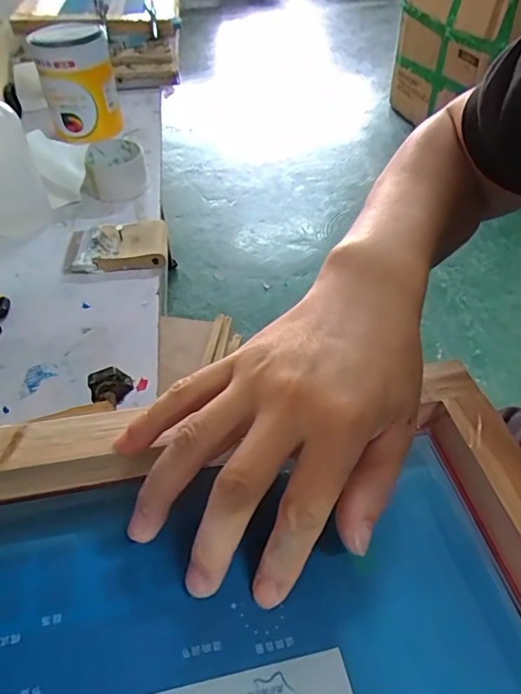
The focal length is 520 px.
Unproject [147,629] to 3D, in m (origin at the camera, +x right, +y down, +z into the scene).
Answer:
(-0.052, 0.130, 0.237)

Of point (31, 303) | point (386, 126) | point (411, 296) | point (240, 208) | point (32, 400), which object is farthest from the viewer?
point (386, 126)

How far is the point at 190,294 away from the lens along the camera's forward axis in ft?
5.293

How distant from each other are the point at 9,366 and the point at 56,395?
0.194 feet

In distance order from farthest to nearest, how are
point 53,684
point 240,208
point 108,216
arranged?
point 240,208
point 108,216
point 53,684

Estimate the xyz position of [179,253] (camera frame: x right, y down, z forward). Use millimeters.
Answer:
(-269, -311, 1723)

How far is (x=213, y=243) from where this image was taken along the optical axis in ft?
5.743

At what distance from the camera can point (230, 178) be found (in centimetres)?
216.7

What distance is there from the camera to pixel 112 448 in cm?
26.8

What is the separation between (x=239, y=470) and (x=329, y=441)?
0.137 ft

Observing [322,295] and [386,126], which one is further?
[386,126]

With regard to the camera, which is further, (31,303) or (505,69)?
(31,303)

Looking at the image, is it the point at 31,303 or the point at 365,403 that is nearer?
the point at 365,403

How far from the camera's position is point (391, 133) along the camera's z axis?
2.409 m

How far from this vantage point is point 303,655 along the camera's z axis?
233 millimetres

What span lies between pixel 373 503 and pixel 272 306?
1.299 metres

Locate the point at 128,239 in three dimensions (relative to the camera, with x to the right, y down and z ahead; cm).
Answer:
(-14.8, -12.1, 58.1)

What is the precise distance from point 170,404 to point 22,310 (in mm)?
348

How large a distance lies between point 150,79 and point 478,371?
3.363 ft

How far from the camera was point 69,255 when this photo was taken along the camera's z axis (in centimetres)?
58.5

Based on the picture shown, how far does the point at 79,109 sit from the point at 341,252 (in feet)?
2.010

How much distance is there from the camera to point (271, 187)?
2040mm

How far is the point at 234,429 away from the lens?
0.821 ft
